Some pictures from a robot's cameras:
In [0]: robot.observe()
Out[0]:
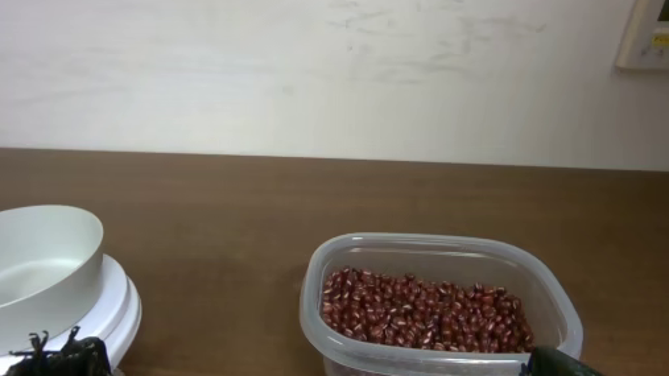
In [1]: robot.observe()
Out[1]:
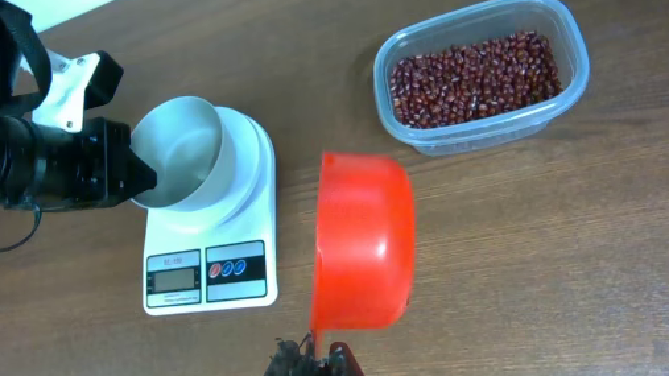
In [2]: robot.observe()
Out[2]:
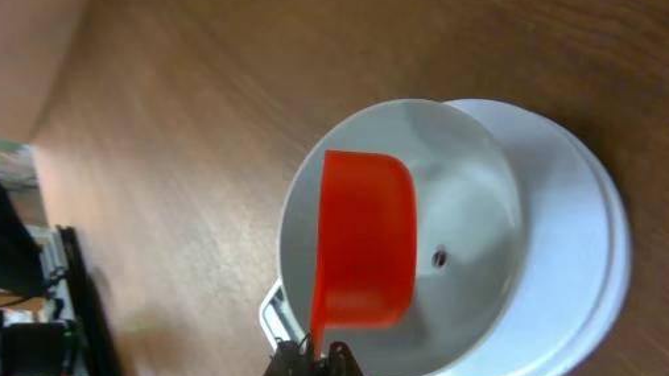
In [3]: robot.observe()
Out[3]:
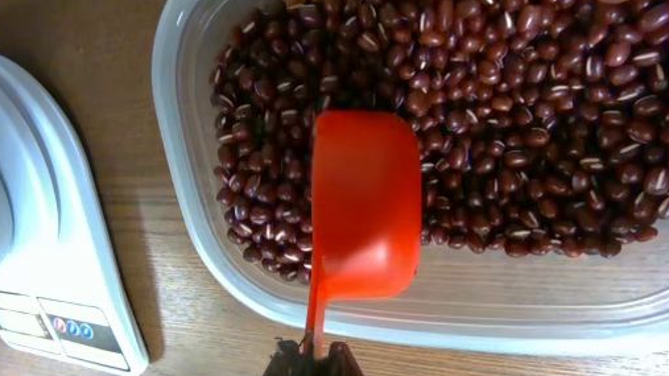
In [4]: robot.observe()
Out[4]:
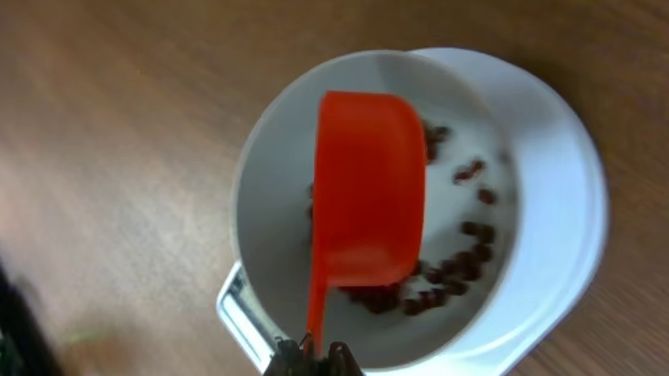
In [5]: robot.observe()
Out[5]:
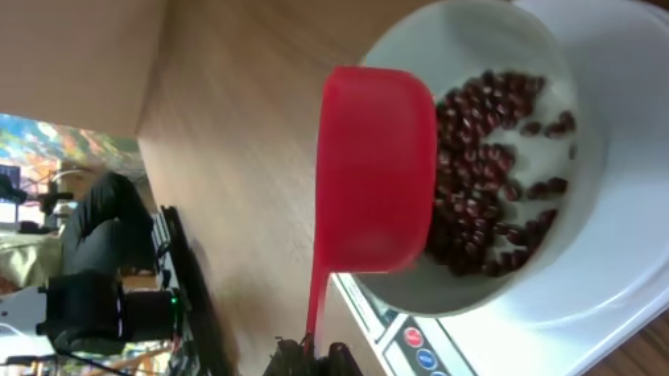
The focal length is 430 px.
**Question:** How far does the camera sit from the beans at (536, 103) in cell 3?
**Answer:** 13.4 cm

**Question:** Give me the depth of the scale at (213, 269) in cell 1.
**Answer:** 42.8 cm

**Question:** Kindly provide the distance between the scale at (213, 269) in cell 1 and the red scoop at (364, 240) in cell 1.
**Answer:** 36.5 cm

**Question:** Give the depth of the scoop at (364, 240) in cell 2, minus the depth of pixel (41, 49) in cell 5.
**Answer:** -68.4 cm

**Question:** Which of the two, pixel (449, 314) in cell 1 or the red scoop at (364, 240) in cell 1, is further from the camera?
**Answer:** pixel (449, 314) in cell 1

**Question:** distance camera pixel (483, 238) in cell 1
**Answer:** 37.5 cm

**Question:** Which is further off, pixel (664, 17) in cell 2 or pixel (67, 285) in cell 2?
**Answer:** pixel (67, 285) in cell 2

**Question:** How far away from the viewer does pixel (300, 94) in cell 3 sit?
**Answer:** 13.7 cm

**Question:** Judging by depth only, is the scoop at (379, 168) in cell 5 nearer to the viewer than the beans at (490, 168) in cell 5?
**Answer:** yes

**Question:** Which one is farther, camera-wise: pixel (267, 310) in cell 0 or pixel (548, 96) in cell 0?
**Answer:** pixel (548, 96) in cell 0

